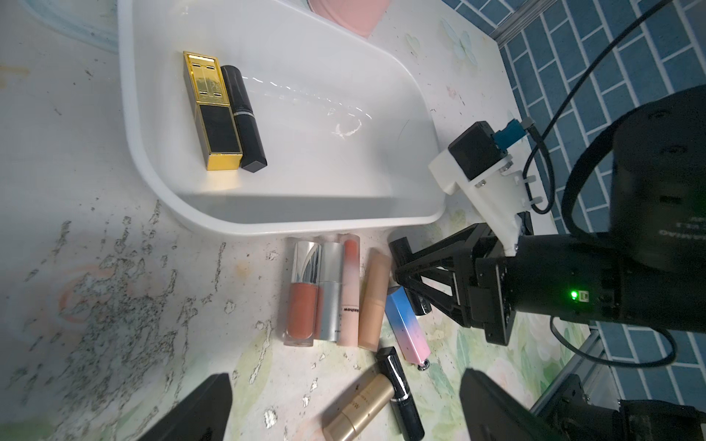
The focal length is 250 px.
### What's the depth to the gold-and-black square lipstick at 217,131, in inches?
6.8

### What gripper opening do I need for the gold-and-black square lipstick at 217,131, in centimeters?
2.4

